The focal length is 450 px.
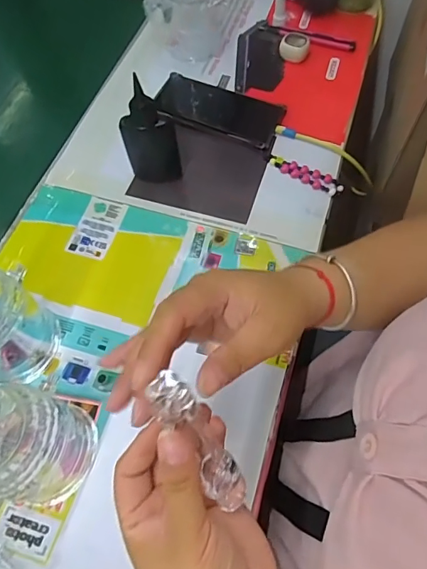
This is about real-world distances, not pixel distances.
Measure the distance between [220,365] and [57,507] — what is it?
239mm

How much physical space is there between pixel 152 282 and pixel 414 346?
285 mm

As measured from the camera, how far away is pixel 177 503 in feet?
0.80

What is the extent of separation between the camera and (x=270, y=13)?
0.65 meters

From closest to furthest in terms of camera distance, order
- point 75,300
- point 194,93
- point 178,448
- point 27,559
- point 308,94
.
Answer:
point 178,448 → point 27,559 → point 75,300 → point 308,94 → point 194,93

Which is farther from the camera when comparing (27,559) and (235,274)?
(27,559)

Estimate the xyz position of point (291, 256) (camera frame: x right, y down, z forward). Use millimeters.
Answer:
(85, -31, 487)

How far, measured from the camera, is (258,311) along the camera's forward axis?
270 mm

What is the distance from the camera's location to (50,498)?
15.87 inches

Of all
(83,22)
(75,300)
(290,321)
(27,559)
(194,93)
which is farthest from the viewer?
(83,22)

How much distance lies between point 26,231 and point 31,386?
0.17 metres

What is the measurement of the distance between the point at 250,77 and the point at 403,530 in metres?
0.66

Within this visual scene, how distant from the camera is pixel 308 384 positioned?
564mm

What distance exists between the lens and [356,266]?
359 millimetres

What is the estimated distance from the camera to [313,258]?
343mm

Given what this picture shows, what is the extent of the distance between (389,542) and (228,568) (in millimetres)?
82

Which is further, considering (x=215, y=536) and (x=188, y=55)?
(x=188, y=55)

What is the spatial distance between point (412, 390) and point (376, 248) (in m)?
0.14

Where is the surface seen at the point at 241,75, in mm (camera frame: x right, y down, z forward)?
(40, -299, 622)

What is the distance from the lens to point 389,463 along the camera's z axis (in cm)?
25.7

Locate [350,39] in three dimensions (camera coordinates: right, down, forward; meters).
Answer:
(0.199, -0.358, 0.624)

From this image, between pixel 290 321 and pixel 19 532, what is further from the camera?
pixel 19 532

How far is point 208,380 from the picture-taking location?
0.25m
